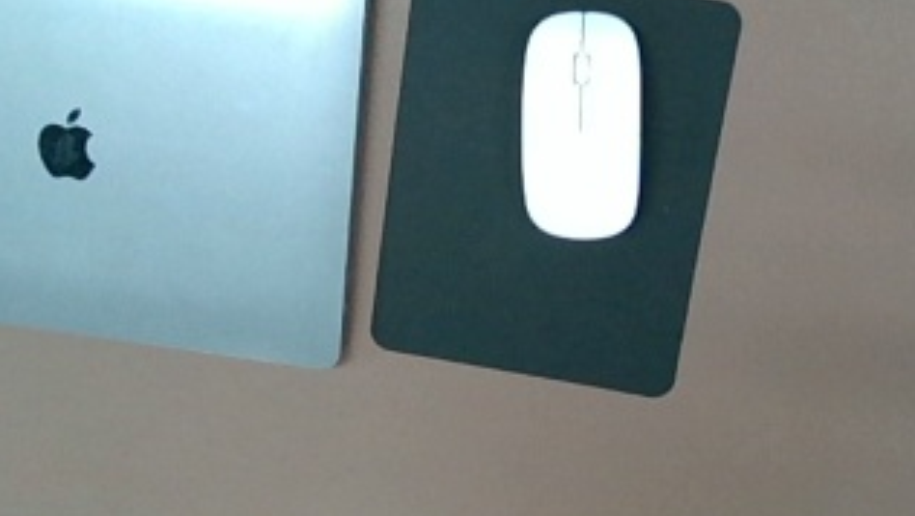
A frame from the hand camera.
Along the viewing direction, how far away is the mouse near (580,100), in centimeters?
54.5

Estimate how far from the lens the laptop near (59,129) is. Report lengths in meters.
0.575

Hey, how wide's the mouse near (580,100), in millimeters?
58

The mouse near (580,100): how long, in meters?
0.112

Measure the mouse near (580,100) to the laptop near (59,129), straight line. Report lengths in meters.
0.271

